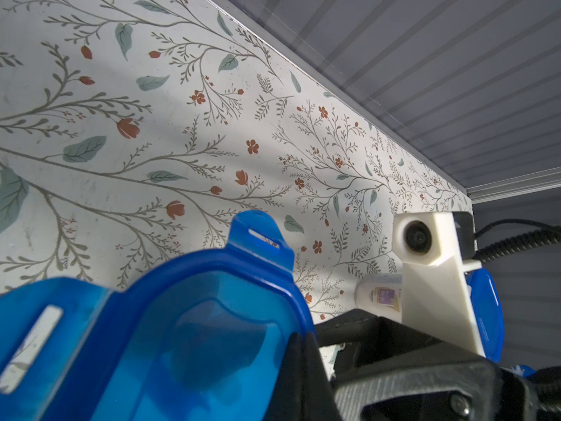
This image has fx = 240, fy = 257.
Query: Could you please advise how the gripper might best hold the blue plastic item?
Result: Grip its rim gently.
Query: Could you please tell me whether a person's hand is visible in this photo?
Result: No, there is no person's hand in view.
Query: How far are the spot at pixel [392, 204] and the small white bottle at [379, 295] from each other?
Result: 19.1 centimetres
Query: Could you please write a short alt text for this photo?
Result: A robot gripper reaches toward a translucent blue plastic container on a floral-patterned surface.
